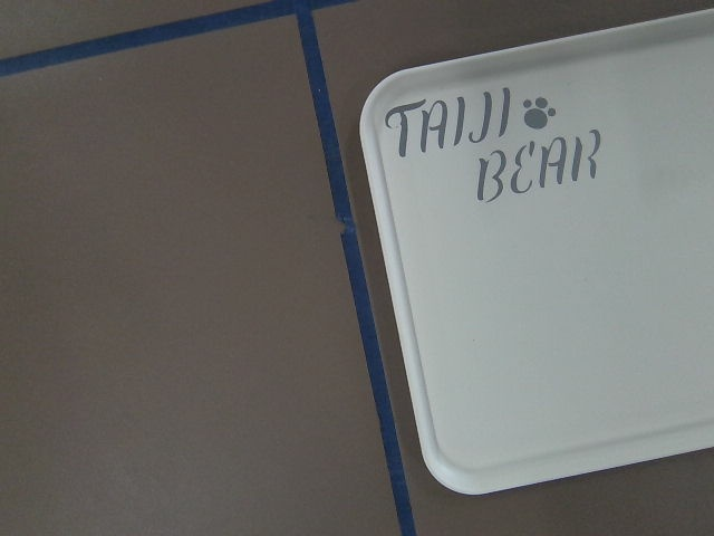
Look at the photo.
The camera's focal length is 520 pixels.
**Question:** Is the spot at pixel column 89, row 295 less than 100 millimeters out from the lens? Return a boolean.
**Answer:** false

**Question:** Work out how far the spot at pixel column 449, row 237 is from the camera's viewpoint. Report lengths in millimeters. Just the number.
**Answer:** 334

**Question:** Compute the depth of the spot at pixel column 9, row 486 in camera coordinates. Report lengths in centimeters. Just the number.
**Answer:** 34.8

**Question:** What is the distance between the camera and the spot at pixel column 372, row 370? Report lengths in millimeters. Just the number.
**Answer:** 341

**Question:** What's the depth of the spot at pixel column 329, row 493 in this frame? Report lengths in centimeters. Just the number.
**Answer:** 34.8

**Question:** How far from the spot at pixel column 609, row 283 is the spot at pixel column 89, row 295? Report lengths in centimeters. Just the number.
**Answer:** 33.8

